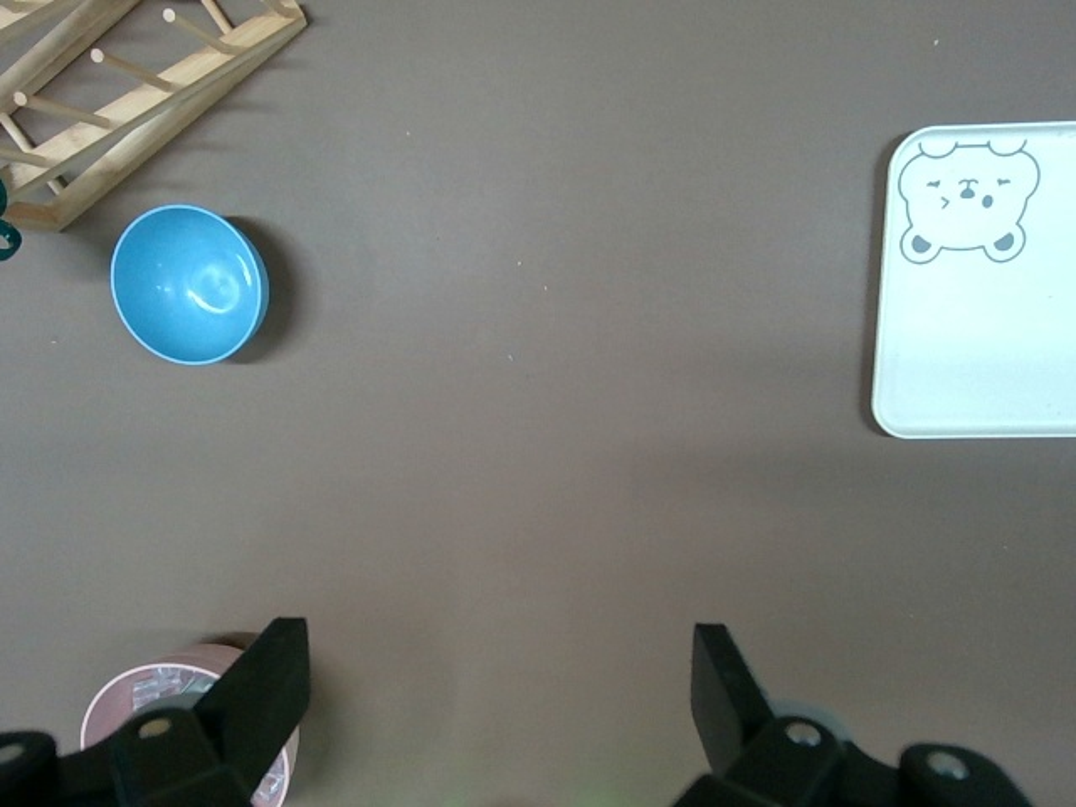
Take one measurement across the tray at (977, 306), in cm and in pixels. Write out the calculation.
Actual size ≈ 26.8 cm
Edge pixels: (974, 126), (974, 436)
Apparent size = 436 − 126 = 310 px
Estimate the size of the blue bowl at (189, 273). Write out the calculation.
Actual size ≈ 13.2 cm
Edge pixels: (134, 336), (239, 232)
Apparent size = √((239 − 134)² + (336 − 232)²) = 148 px
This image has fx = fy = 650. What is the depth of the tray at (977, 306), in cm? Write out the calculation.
Depth = focal length × actual size / apparent size = 650 × 26.8 / 310 = 56.2 cm
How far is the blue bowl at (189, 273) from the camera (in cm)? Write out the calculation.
Depth = focal length × actual size / apparent size = 650 × 13.2 / 148 = 58.0 cm
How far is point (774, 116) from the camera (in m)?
0.553
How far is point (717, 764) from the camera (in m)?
0.124
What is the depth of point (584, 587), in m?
0.640
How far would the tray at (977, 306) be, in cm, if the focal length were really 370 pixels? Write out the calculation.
Depth = focal length × actual size / apparent size = 370 × 26.8 / 310 = 32.0 cm
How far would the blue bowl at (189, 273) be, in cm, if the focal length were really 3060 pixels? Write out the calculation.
Depth = focal length × actual size / apparent size = 3060 × 13.2 / 148 = 272.9 cm
